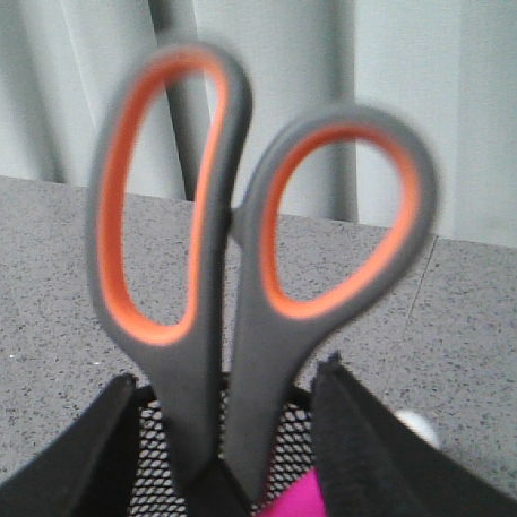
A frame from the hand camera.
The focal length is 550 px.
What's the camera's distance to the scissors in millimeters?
104 millimetres
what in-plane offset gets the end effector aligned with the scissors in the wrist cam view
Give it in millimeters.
9 millimetres to the right; 22 millimetres up
